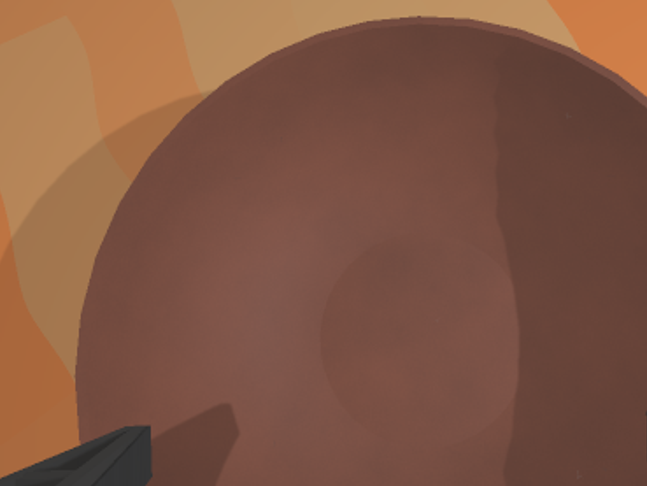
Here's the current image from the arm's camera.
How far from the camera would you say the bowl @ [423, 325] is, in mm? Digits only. 236
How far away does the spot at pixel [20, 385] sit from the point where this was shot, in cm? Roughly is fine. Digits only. 26
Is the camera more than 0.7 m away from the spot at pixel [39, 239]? No
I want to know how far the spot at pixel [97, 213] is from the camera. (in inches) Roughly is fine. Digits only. 11
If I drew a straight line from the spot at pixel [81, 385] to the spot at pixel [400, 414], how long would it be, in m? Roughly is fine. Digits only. 0.11
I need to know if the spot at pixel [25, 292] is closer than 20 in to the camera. Yes
